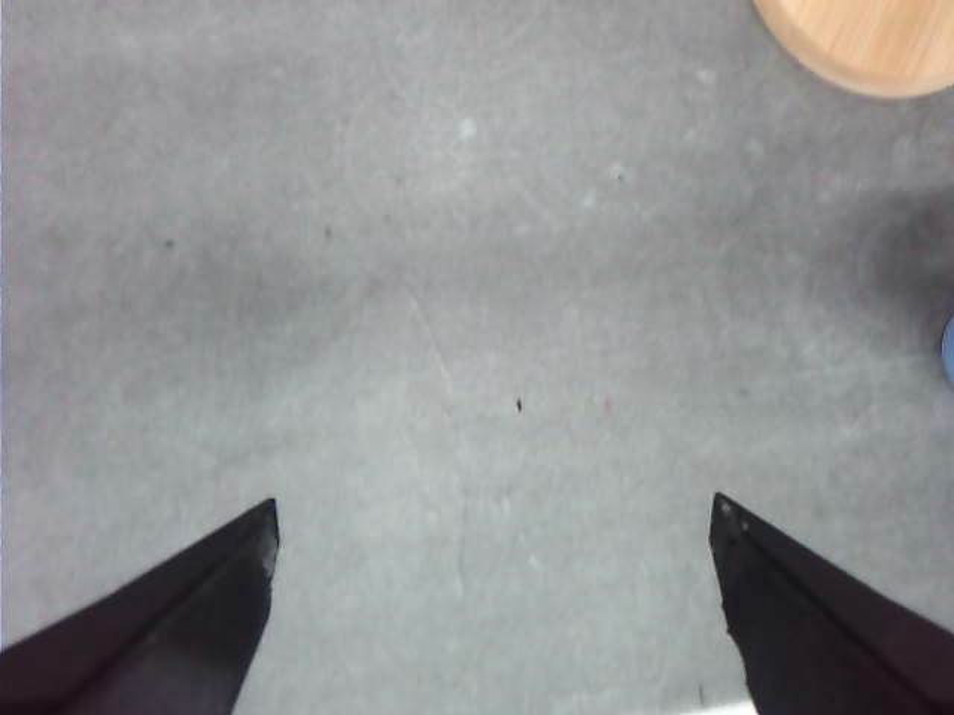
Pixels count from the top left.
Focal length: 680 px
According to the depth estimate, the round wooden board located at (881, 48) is 0.347 m from the camera.
